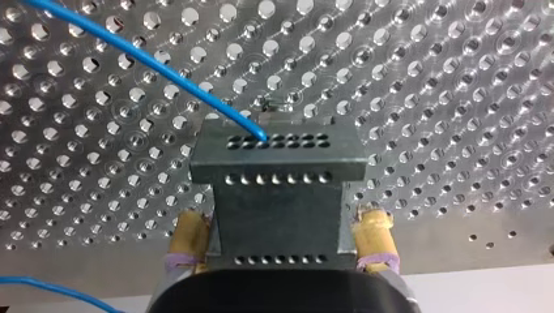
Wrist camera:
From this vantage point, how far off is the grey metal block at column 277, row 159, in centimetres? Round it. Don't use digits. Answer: nine centimetres
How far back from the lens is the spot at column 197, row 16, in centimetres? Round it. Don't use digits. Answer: twenty centimetres
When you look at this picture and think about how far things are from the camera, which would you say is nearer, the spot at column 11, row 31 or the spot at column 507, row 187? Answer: the spot at column 11, row 31
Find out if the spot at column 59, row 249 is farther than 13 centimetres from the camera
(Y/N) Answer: Y
